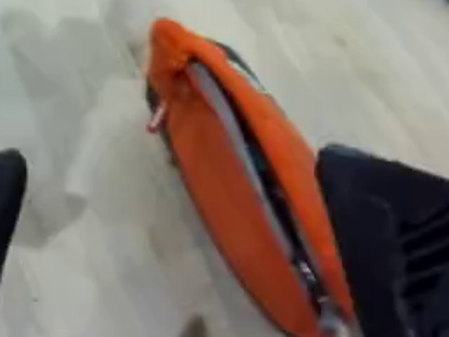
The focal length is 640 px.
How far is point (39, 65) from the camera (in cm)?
53.1
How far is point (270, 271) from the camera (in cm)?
36.3
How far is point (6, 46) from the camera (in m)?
0.546
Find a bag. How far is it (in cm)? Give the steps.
Location: (239, 178)
Opposite edges: (165, 20), (336, 332)
Span in pixels = √((336 − 165)² + (332 − 20)²) = 356 px
Physical span ≈ 22.0 cm
Depth = focal length × physical span / span in pixels = 640 × 22.0 / 356 = 39.6 cm
